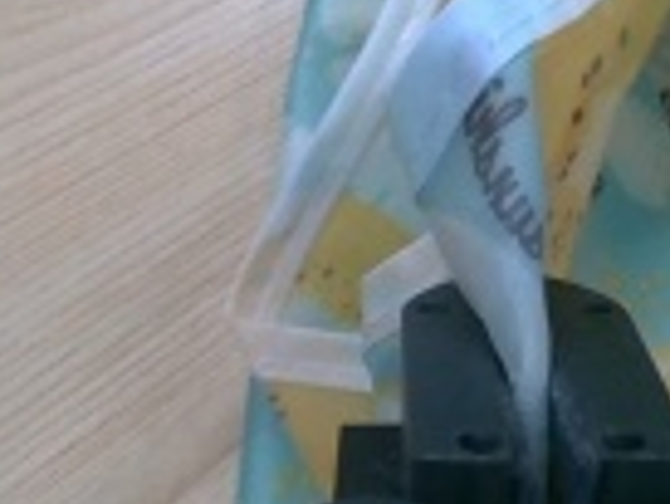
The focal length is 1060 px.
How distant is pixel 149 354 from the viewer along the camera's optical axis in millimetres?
162

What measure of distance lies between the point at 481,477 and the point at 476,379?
0.043 ft

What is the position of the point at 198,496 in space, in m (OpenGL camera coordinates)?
(-0.019, -0.034, -0.148)

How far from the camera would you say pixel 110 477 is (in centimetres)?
15.2

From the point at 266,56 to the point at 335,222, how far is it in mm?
64

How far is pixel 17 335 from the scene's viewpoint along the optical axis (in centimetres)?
16.8

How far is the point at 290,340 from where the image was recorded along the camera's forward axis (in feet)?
0.459

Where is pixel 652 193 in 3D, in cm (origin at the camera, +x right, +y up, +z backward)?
(4.9, 0.9, -16.1)

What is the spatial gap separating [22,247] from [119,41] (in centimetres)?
4.6

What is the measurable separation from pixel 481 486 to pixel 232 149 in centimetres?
11.4

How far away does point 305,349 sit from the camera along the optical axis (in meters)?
0.137

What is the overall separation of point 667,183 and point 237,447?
76 mm

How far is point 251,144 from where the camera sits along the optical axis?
0.600ft

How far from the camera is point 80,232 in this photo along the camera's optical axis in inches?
6.98

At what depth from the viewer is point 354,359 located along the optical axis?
0.130 metres

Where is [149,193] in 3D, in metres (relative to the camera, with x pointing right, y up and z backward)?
(-0.031, 0.010, -0.180)

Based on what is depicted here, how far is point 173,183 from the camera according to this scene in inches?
7.10
